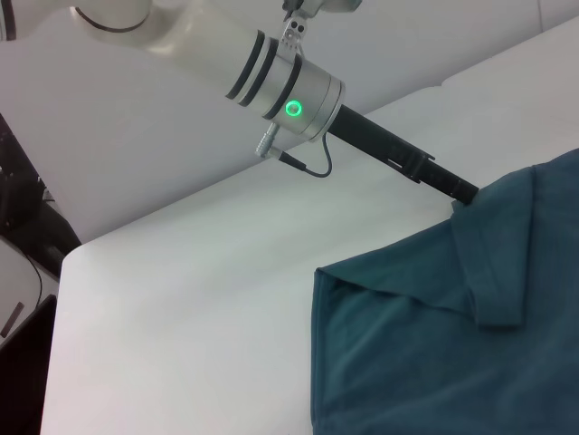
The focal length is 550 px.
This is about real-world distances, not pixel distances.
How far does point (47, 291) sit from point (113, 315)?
49.44 inches

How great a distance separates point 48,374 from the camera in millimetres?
518

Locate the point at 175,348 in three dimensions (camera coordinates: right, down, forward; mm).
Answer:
(-105, 114, 486)

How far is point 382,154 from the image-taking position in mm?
476

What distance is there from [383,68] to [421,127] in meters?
0.151

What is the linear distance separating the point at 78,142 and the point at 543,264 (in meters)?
0.575

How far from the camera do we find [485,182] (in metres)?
0.551

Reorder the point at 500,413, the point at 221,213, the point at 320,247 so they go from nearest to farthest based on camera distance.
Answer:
the point at 500,413 < the point at 320,247 < the point at 221,213

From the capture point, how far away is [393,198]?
0.586 meters

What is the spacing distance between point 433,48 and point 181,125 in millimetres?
400

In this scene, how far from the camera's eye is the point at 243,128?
0.788m

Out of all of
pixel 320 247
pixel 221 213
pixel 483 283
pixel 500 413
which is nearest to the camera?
pixel 500 413

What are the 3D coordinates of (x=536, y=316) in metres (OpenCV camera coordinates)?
(0.162, 0.065, 0.371)

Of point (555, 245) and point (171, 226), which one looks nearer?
point (555, 245)

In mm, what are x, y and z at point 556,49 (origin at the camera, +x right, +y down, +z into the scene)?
(380, -247, 803)

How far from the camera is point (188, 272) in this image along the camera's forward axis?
23.43 inches

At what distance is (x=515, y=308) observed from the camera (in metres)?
0.378

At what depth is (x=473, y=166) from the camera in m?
0.586

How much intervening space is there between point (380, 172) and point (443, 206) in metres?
0.127

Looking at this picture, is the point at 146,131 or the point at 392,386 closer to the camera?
the point at 392,386

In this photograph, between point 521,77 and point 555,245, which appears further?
point 521,77

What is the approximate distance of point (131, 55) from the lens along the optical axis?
0.692 m
